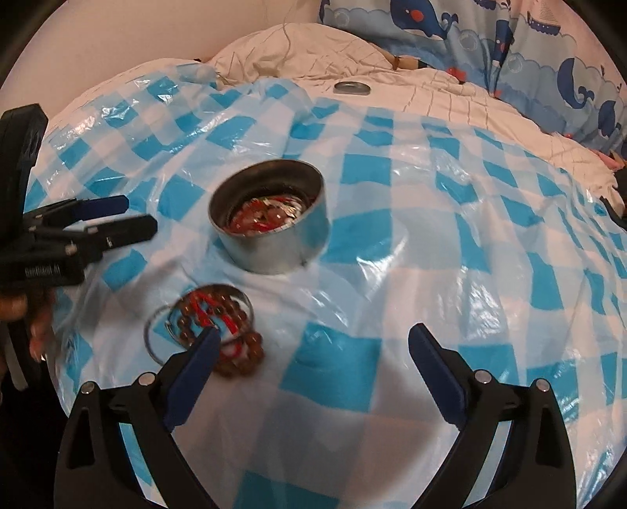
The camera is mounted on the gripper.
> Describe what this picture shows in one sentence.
Gripper jaws are over a plastic-covered surface with a round metal container and a small pile of beaded jewelry and bangles, while another gripper is held at the left.
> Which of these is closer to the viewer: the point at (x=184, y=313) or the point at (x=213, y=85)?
the point at (x=184, y=313)
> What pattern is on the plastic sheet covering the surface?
Blue and white checks
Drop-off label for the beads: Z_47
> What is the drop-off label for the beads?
Z_47
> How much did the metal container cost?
Can't tell from the photo
